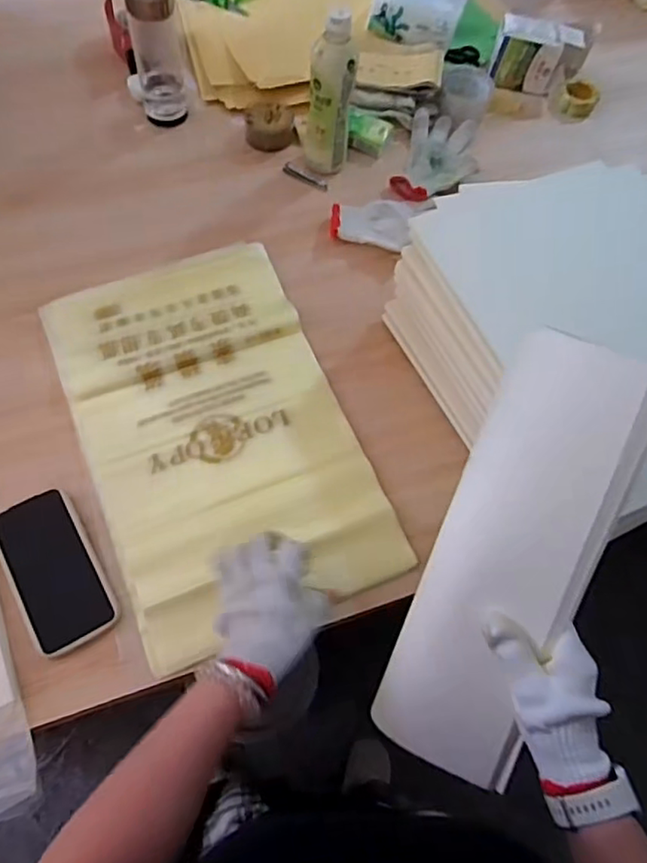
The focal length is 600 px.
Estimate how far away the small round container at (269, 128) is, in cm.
90.6
